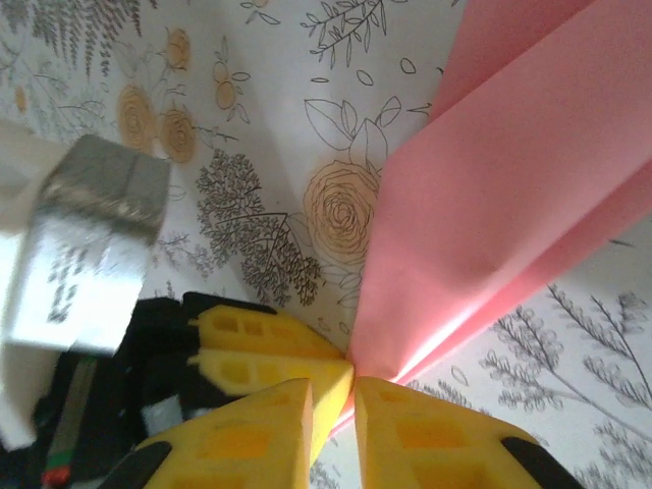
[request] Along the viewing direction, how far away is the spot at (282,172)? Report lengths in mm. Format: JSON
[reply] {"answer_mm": 163}
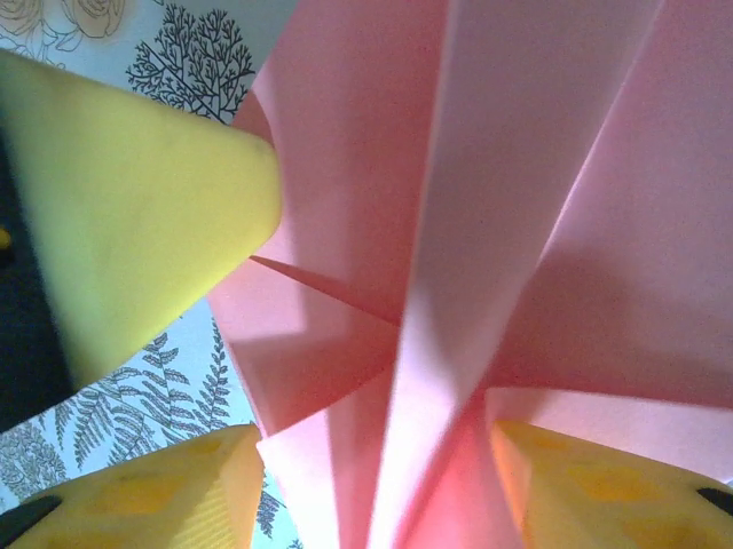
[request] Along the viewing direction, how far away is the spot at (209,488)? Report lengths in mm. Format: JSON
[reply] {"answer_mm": 66}
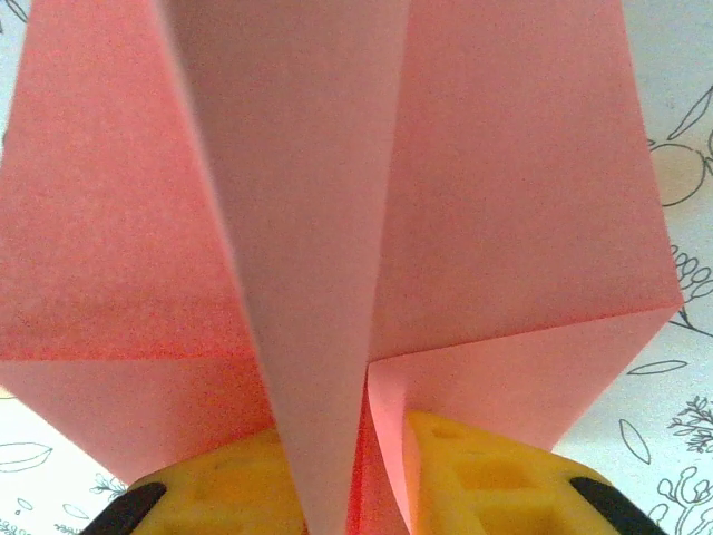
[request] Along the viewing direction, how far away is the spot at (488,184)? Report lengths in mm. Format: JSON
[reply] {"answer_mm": 68}
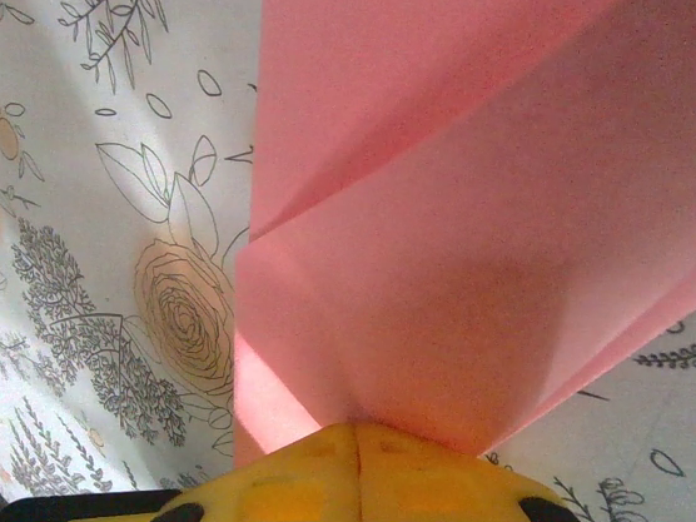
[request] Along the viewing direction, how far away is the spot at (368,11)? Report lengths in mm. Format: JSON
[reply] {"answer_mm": 61}
